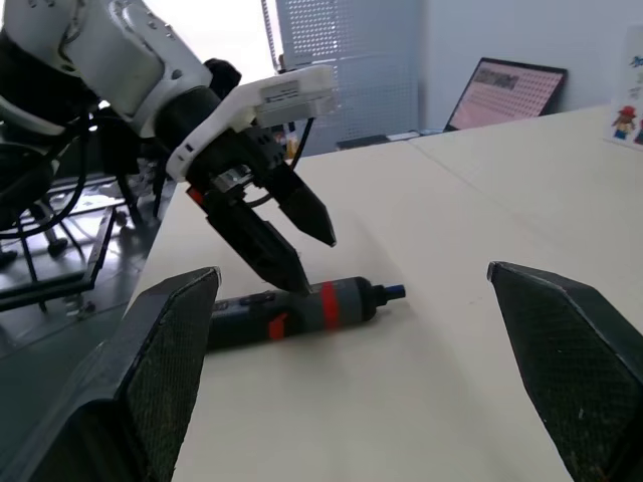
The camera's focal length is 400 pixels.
Of pixel x=146, y=447 and pixel x=65, y=18, which is a longer way from the camera? Reply in plain English.
Answer: Pixel x=65, y=18 lies farther out.
I'd like the distance from the camera to pixel x=163, y=420. Measure in mm. Reply in plain English.
Answer: The depth is 67 millimetres.
Would pixel x=243, y=351 be farther from the viewpoint than pixel x=524, y=99? (Y/N)
Answer: N
